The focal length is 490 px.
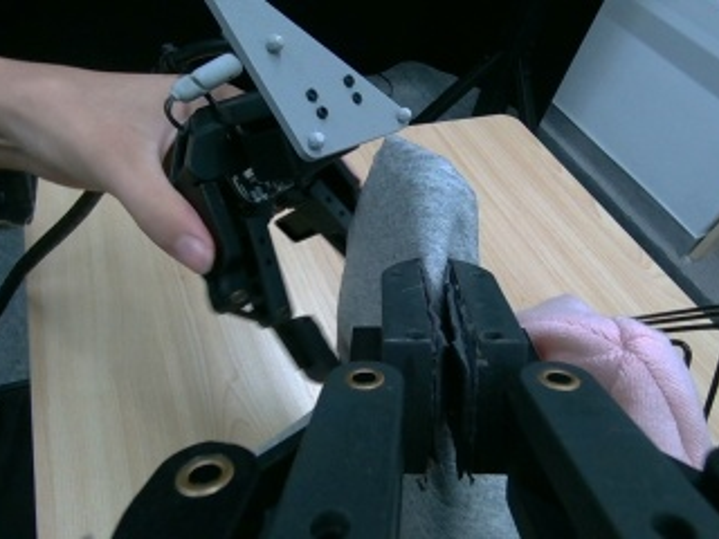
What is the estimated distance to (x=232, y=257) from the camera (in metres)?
0.213

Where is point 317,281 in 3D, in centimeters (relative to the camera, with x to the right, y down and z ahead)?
(-3.7, 1.1, 45.5)

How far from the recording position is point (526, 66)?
1.468 meters

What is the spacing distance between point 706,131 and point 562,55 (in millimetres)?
447

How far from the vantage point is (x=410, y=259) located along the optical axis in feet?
0.380

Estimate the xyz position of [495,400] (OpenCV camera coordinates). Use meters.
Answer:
(0.021, 0.021, 0.075)

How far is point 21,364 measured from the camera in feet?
3.320

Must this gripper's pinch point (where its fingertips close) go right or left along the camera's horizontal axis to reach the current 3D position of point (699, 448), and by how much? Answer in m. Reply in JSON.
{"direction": "right", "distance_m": 0.136}

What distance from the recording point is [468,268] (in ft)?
0.353

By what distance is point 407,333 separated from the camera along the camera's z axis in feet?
0.260

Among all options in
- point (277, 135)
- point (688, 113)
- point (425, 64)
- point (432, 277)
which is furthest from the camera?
point (425, 64)

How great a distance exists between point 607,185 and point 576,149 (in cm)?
18.7

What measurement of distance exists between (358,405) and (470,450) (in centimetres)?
2.6

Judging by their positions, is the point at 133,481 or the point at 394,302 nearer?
the point at 394,302

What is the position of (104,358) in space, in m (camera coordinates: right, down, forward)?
(-0.194, 0.068, 0.387)

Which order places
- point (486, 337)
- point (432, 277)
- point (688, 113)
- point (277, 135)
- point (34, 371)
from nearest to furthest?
point (486, 337)
point (432, 277)
point (277, 135)
point (34, 371)
point (688, 113)

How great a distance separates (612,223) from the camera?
56.2 cm

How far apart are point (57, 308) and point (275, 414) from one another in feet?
0.656

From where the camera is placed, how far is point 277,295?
8.88 inches

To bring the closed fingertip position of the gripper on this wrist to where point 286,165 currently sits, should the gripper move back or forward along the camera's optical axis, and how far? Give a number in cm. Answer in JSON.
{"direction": "forward", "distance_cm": 9.7}

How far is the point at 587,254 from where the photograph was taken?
1.716ft

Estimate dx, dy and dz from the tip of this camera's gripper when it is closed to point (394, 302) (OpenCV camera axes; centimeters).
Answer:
(-1.0, -0.1, -2.2)

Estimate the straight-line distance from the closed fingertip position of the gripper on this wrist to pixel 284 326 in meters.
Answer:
0.138

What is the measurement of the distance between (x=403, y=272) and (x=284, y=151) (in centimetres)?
12.0

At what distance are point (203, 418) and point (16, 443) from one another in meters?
0.181

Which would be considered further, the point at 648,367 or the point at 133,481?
the point at 133,481
